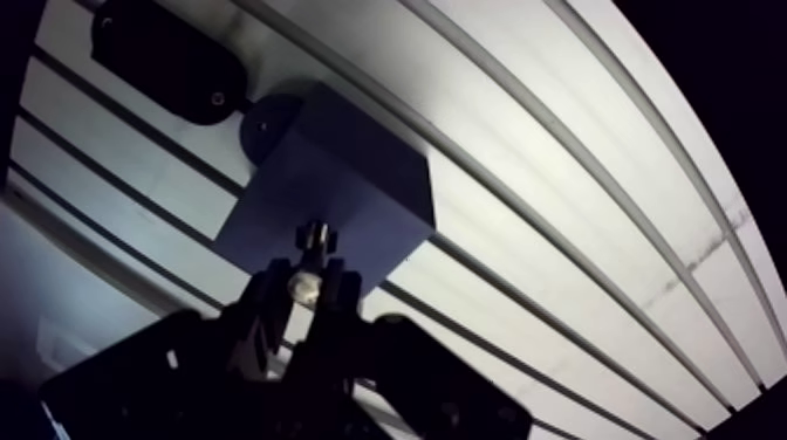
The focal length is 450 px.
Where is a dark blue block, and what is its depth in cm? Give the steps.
Location: (342, 176)
Edge pixels: (262, 163), (404, 257)
Apparent size = √((404 − 262)² + (257 − 163)²) = 170 px
Physical size ≈ 7.3 cm
Depth = focal length × physical size / apparent size = 450 × 7.3 / 170 = 19.3 cm
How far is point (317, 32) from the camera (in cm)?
20.9
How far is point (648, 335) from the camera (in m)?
0.329
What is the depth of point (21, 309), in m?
0.323
